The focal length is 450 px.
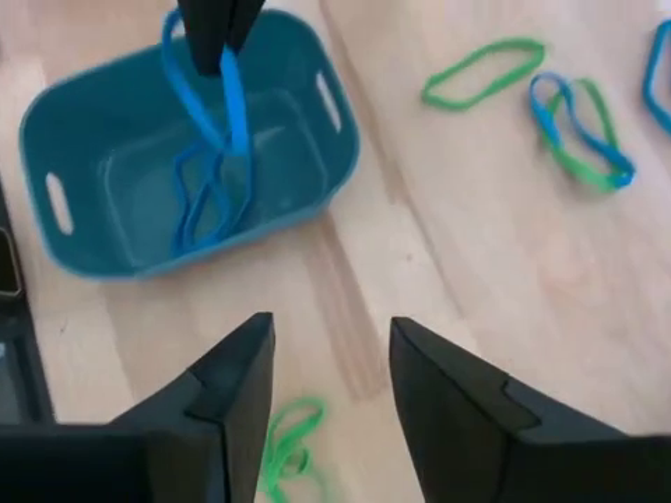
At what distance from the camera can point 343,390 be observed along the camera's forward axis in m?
0.245

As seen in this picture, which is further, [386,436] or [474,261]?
[474,261]

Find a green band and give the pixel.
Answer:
(291, 433)

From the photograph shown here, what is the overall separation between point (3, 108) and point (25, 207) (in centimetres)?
7.1

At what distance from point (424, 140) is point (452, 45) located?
0.066 m

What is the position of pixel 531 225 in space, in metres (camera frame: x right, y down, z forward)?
(0.110, -0.015, 0.266)

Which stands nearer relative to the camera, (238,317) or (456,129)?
(238,317)

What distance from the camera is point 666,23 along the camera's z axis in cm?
29.1

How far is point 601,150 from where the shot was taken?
0.273 m

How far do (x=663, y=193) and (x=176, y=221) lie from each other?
0.279 metres

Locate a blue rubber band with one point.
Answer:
(236,104)

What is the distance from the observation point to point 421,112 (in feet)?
0.913

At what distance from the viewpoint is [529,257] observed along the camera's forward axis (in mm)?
263

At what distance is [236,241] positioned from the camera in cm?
22.0

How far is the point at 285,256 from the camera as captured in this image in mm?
258

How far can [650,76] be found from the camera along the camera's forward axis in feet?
0.928

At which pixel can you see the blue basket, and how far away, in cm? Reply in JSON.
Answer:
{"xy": [263, 189], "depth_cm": 26.4}

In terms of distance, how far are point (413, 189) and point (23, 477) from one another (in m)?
0.251

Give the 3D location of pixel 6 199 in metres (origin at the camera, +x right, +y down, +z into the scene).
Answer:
(-0.204, -0.033, 0.260)

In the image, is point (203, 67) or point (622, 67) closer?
point (203, 67)
